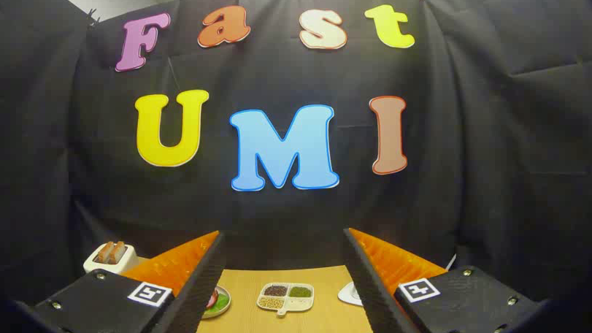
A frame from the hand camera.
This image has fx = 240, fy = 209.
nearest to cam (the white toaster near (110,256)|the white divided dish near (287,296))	white toaster
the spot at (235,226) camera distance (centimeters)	79.0
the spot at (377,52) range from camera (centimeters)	75.6
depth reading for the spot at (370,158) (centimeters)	79.2
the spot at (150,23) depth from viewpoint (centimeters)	69.3
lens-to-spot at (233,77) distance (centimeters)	74.3
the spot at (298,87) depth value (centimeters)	75.8
